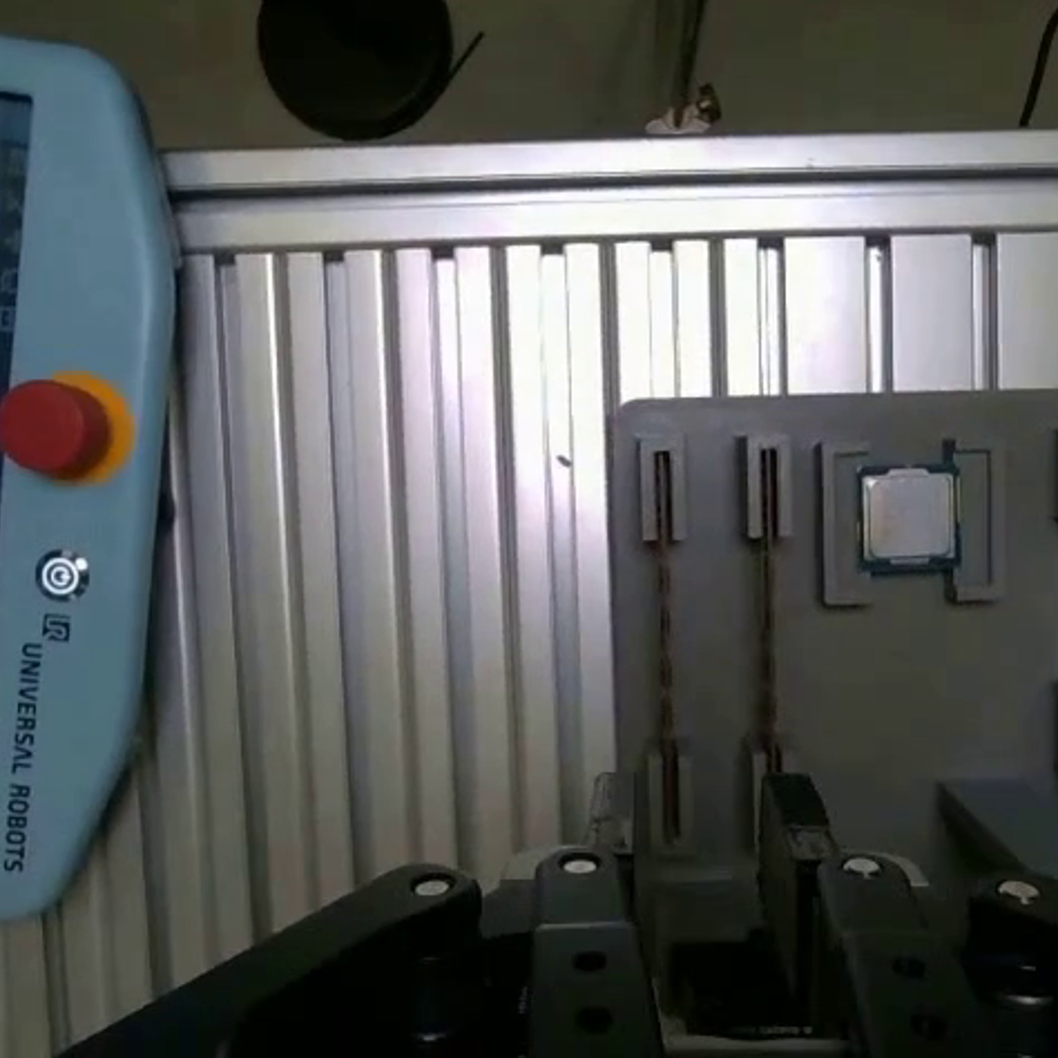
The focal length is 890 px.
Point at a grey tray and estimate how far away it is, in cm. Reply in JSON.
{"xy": [916, 726], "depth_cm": 32.5}
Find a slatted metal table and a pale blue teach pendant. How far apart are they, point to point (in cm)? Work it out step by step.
Slatted metal table: at (405, 547), depth ≈ 32.6 cm
Pale blue teach pendant: at (45, 547), depth ≈ 29.0 cm
Gap in the image plane ≈ 11.1 cm
Depth gap = 32.6 - 29.0 = 3.6 cm
Straight-line distance = √(gap in the image plane² + depth gap²) = √(11.1² + 3.6²) = 11.7 cm
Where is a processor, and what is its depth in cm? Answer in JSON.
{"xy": [905, 521], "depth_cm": 30.9}
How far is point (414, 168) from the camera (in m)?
0.316
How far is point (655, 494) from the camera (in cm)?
30.6
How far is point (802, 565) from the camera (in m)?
0.320
